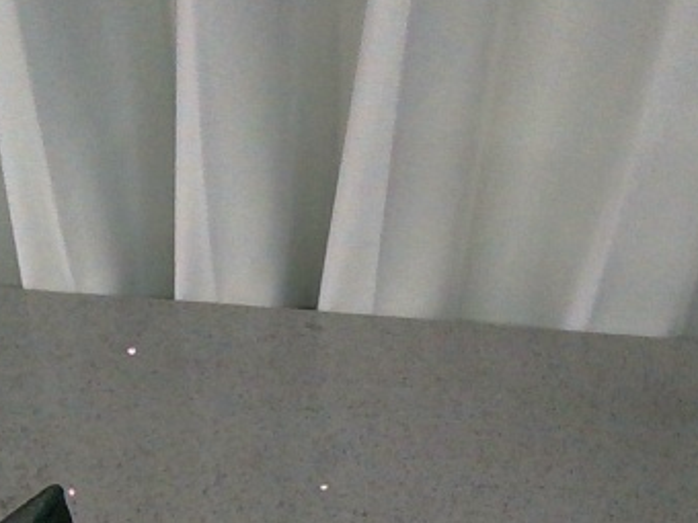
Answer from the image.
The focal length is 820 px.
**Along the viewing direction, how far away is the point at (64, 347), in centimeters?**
Approx. 60.5 centimeters.

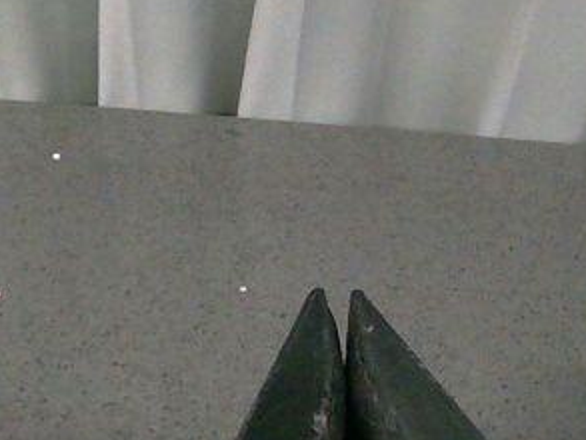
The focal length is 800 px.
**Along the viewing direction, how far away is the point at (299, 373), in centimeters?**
Approx. 8.3 centimeters.

